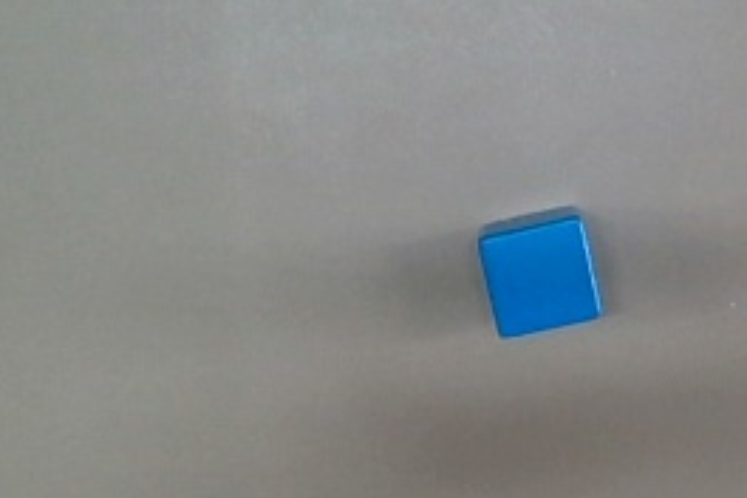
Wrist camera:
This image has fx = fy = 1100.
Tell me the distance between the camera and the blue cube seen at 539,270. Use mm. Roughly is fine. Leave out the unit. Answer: 506
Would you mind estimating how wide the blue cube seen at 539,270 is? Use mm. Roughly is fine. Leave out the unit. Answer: 50
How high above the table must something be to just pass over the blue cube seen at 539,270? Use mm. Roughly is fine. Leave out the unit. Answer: 51
